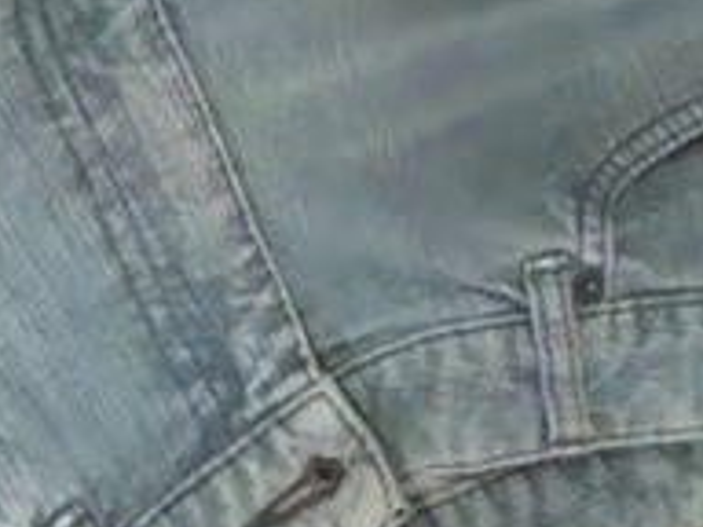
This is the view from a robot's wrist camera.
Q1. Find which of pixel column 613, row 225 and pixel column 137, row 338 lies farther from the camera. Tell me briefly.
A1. Farther: pixel column 613, row 225

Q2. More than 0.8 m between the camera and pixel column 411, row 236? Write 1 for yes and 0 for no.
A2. 0

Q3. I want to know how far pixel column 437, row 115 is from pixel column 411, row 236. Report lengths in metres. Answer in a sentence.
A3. It comes to 0.037 m.

